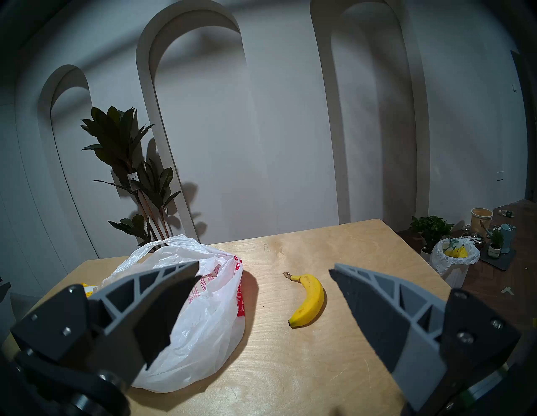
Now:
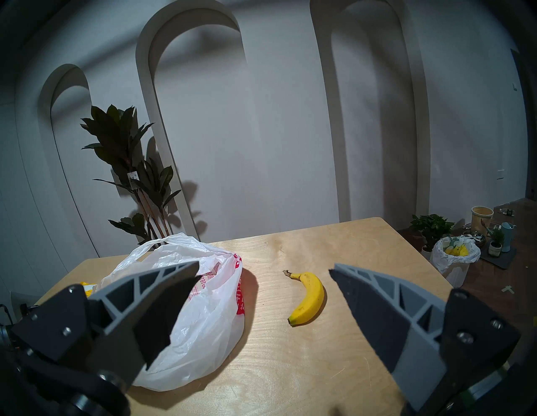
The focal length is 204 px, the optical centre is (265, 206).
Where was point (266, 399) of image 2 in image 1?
[267, 400]
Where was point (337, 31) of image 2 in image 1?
[337, 34]
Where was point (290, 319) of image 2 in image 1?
[290, 321]
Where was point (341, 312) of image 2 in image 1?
[341, 314]
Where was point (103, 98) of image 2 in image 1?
[104, 99]
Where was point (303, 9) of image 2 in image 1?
[303, 11]
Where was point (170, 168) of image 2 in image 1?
[169, 169]
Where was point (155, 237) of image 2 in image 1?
[155, 238]
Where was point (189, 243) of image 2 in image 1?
[189, 245]
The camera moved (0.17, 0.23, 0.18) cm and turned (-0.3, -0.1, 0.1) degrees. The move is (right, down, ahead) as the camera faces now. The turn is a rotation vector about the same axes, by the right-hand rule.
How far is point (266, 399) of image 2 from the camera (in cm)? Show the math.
In image 1: (267, 400)
Lens distortion: too large to triangulate
Estimated depth ≈ 23.3 cm
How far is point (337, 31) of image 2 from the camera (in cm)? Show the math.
In image 1: (337, 34)
Lens distortion: too large to triangulate
Estimated depth ≈ 137.7 cm
